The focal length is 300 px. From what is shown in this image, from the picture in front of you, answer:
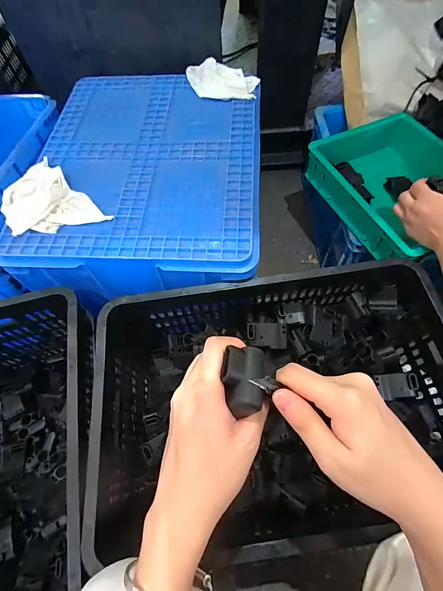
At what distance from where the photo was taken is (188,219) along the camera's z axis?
529mm

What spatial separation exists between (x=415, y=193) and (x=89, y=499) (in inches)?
25.54

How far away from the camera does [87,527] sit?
35.6 cm

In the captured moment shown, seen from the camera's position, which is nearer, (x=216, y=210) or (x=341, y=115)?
(x=216, y=210)

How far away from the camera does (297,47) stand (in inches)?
26.63

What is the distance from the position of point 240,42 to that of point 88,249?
1.084 m

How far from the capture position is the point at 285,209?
96.6 cm

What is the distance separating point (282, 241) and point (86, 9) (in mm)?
707

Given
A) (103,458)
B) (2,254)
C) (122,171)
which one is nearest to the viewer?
(103,458)

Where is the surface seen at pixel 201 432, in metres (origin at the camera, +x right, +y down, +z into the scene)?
(-0.013, 0.088, 0.193)

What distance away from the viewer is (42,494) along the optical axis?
0.589 metres

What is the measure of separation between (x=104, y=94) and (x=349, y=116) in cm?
62.4

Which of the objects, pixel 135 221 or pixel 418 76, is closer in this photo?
pixel 135 221

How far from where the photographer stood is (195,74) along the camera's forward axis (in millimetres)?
686

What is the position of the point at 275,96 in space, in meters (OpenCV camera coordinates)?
(0.135, -0.496, 0.746)

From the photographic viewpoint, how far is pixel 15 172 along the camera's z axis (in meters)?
0.616

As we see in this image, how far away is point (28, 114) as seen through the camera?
2.358 feet

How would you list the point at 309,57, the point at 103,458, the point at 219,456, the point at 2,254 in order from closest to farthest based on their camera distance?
the point at 219,456, the point at 103,458, the point at 2,254, the point at 309,57

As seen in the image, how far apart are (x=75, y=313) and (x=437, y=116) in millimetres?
1015

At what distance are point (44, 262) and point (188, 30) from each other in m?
0.599

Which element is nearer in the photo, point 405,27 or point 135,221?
point 135,221

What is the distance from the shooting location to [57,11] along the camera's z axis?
0.647 meters

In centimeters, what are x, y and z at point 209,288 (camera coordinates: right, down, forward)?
(-1.9, -1.2, 49.9)
